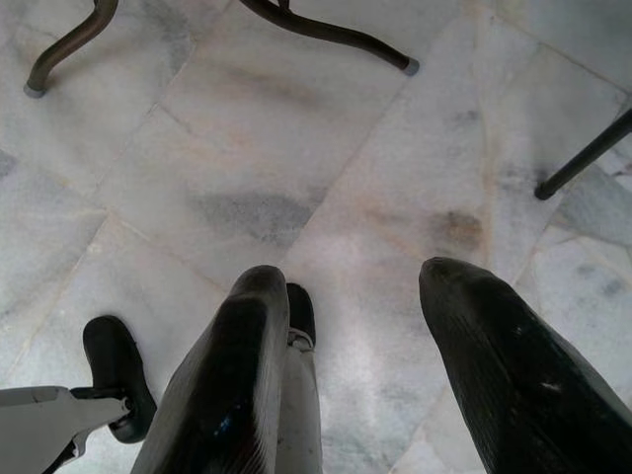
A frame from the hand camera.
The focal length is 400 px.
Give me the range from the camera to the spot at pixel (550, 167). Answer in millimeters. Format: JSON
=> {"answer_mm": 653}
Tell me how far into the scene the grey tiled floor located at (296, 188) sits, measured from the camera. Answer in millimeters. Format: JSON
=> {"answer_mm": 648}
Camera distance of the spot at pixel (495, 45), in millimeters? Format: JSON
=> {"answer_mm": 673}
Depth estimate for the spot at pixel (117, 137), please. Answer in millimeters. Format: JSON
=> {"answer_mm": 655}
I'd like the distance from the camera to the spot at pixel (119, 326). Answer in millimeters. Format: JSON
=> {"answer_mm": 616}
